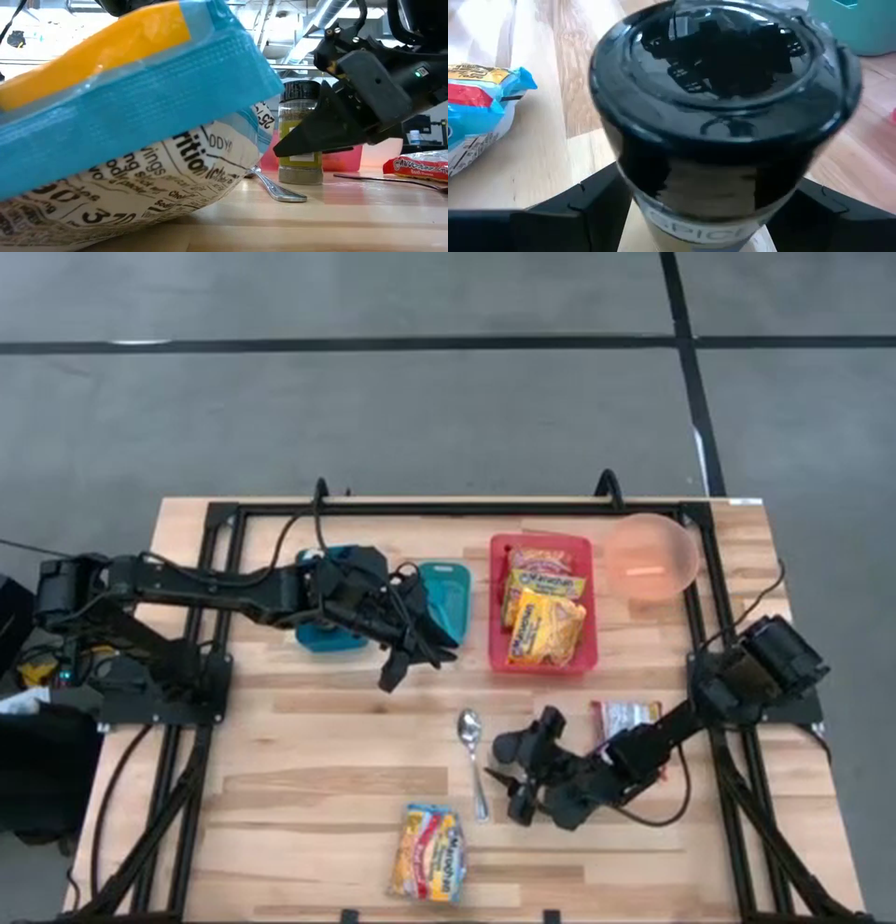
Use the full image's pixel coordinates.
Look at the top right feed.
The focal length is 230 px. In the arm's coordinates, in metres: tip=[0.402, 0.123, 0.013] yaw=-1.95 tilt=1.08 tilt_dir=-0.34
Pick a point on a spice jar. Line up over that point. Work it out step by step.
Spice jar: pixel (724, 126)
Where the gripper would land: (694, 165)
Error right in the picture ≈ 0.004 m
Error up in the picture ≈ -0.029 m (as if seen from straight overhead; perspective puts the point's pixel above the landing spot)
Picture right, in the arm's axes = (cos(yaw), sin(yaw)) = (cos(-1.95), sin(-1.95)) = (-0.370, -0.929)
Picture up, in the arm's axes = (-sin(yaw), cos(yaw)) = (0.929, -0.370)
Move = error right · picture right + error up · picture up = 0.004 · (-0.370, -0.929) + (-0.029) · (0.929, -0.370) = (-0.028, 0.007) m
Target = tip + move = (0.402, 0.123) + (-0.028, 0.007) = (0.374, 0.130) m
Length of the move = √((-0.028)² + 0.007²) = 0.029 m
Lined up before the move (within 0.02 m)? 0.029 ≥ 0.02, so no
